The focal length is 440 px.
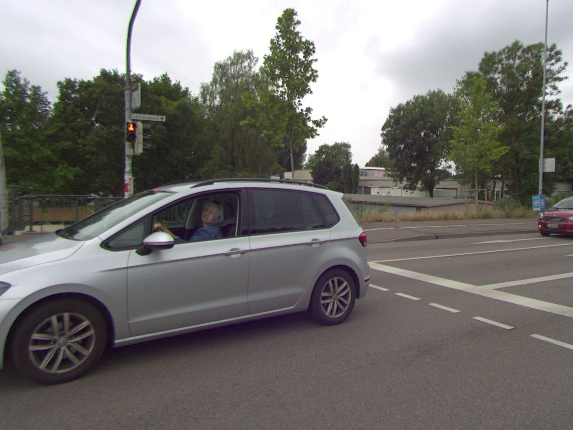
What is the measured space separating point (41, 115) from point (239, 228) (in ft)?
139

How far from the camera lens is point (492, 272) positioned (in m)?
8.25

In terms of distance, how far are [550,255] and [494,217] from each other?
12.3m

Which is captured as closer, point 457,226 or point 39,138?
point 457,226

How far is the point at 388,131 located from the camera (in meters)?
52.7

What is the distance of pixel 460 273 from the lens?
8083mm

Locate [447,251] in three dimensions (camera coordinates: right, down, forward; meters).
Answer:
(4.18, 0.92, 11.29)

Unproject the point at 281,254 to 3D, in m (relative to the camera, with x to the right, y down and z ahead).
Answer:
(-0.04, 0.39, 4.54)

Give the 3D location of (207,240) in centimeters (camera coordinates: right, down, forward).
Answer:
(-71, 22, 414)

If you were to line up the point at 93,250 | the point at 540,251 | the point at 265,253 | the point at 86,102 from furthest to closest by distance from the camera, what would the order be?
the point at 86,102 → the point at 540,251 → the point at 265,253 → the point at 93,250

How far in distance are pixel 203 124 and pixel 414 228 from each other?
33.1 metres

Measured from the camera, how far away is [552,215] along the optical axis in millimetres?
15230

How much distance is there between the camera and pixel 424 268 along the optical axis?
28.1 ft

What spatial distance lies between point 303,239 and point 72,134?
3669 cm

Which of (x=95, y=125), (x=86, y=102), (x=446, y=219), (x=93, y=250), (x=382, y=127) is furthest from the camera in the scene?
(x=382, y=127)

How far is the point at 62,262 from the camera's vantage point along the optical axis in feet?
12.0

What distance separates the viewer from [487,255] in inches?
413

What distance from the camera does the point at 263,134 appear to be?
17269mm

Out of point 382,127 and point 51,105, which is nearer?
point 51,105

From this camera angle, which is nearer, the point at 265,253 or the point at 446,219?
the point at 265,253

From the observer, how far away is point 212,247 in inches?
164

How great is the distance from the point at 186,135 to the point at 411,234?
110 feet

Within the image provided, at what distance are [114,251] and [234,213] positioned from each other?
4.32ft
